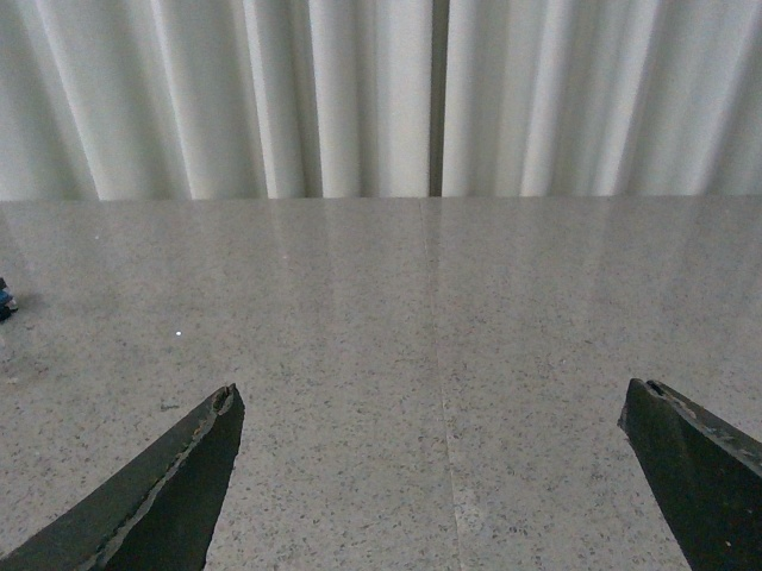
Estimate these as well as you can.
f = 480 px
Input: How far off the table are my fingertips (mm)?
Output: about 161 mm
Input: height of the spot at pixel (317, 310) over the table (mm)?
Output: about 0 mm
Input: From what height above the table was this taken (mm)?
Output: about 231 mm
